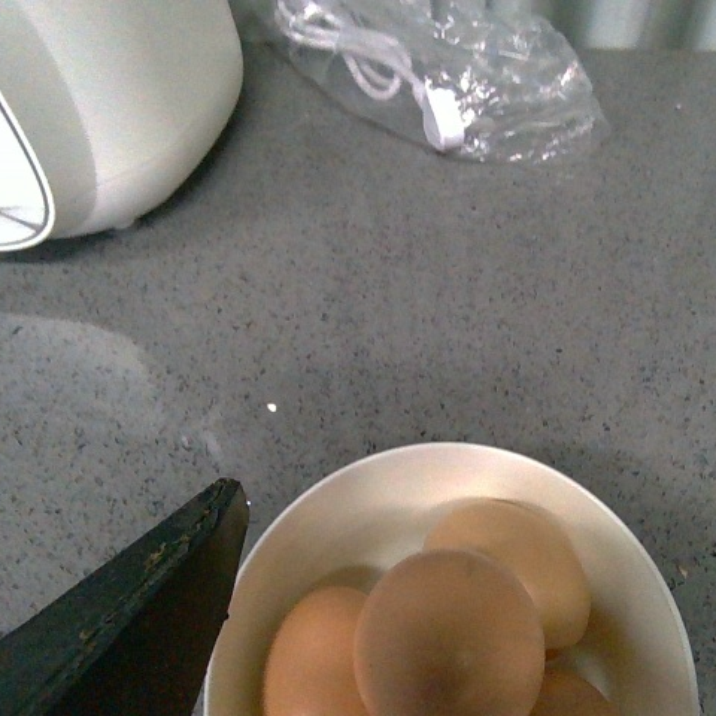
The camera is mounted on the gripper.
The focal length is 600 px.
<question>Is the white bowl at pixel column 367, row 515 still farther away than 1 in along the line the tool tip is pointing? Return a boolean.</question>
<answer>True</answer>
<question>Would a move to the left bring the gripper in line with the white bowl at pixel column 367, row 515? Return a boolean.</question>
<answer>True</answer>
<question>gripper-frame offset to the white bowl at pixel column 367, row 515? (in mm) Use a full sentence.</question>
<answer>The TCP reaches the white bowl at pixel column 367, row 515 after a tool-frame translation of 27 mm left, 60 mm down and 57 mm forward.</answer>
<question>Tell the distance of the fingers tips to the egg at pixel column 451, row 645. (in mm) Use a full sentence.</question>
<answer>Distance from the claw tips to the egg at pixel column 451, row 645 is estimated at 35 mm.</answer>
